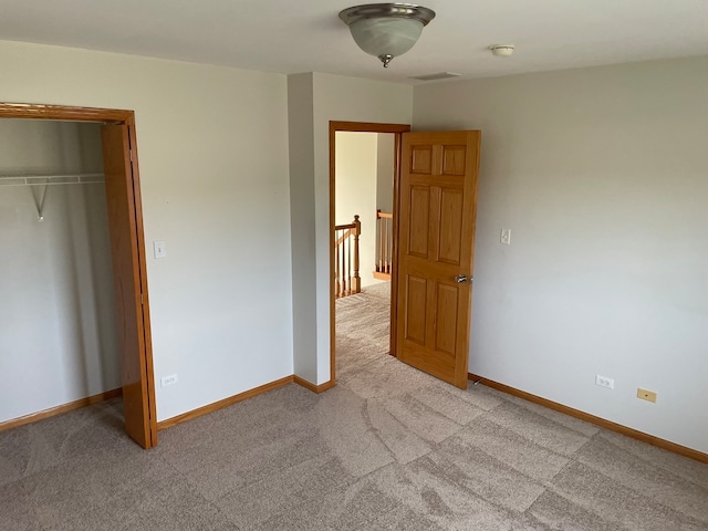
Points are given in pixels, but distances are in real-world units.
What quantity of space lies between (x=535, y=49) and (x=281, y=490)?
108 inches

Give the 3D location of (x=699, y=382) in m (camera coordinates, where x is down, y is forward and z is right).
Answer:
(0.70, 3.07, 2.07)

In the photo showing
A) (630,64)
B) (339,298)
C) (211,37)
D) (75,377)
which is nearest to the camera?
(211,37)

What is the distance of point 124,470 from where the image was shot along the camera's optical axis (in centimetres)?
300

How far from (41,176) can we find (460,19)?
9.31 ft

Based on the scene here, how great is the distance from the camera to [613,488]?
2.86 meters

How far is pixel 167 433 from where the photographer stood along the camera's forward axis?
3416mm

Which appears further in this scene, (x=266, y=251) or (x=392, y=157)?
(x=392, y=157)

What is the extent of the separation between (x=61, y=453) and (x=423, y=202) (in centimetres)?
305

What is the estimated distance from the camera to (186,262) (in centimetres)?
342

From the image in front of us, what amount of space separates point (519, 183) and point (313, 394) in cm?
221

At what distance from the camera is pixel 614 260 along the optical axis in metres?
3.29

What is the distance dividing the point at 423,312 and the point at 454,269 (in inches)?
21.5

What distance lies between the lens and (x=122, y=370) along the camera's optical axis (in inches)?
133

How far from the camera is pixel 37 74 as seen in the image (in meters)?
2.64

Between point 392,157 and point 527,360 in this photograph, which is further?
point 392,157

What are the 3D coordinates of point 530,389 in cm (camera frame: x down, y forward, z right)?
(94, 388, 134)

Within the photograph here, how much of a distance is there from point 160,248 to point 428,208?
203 cm

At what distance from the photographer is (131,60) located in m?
2.97

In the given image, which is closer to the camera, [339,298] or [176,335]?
[176,335]

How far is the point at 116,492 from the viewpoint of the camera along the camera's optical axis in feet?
9.20

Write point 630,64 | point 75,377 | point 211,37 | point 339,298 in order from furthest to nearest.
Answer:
point 339,298, point 75,377, point 630,64, point 211,37

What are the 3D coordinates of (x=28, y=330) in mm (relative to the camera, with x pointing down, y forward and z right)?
(441, 3500, -2222)
